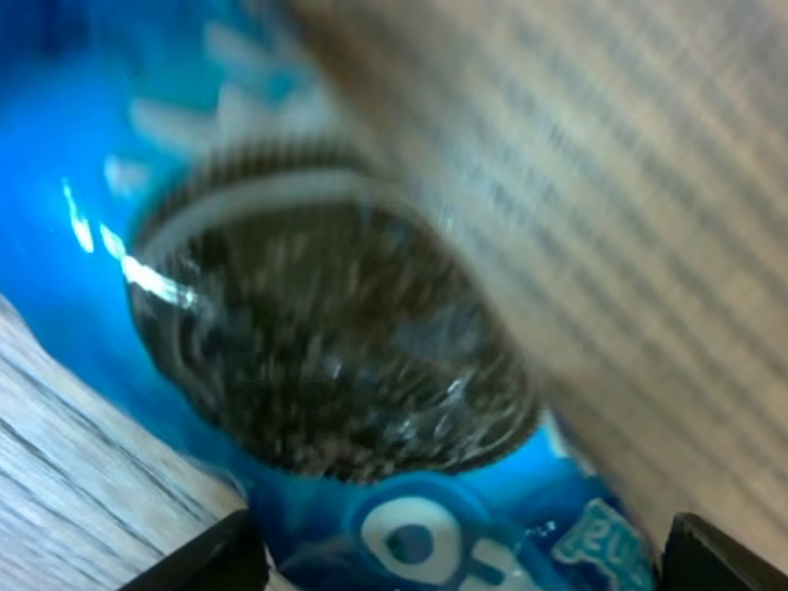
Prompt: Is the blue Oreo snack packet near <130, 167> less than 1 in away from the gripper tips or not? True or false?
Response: false

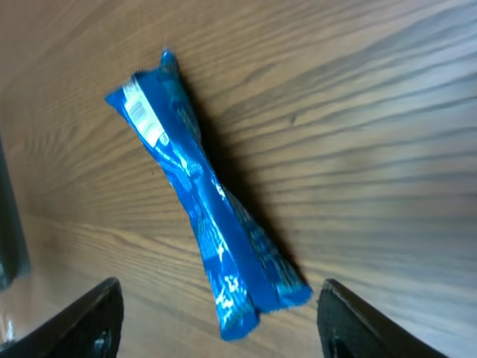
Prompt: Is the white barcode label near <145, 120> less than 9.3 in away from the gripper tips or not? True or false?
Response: true

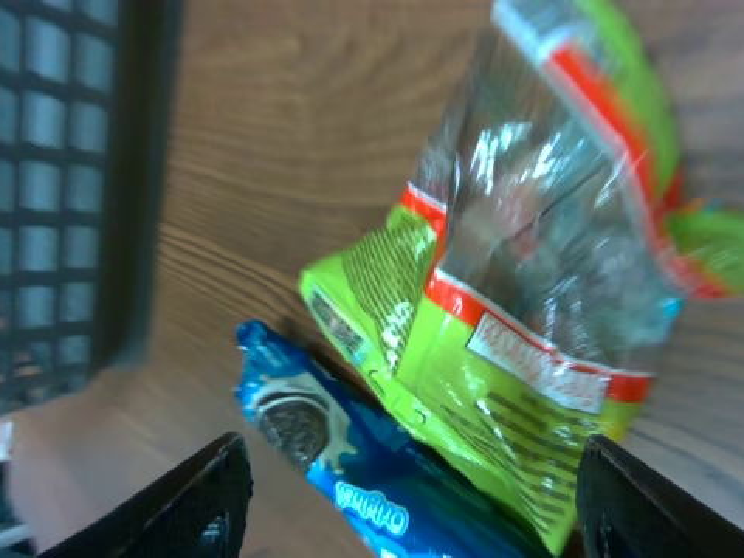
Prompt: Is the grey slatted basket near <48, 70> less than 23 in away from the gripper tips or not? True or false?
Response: true

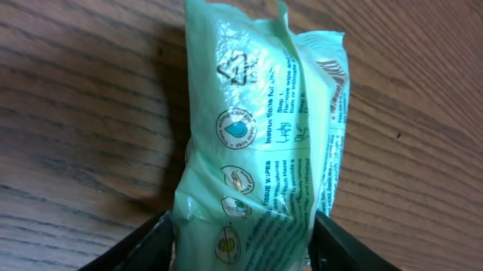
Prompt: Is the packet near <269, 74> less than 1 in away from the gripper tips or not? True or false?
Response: false

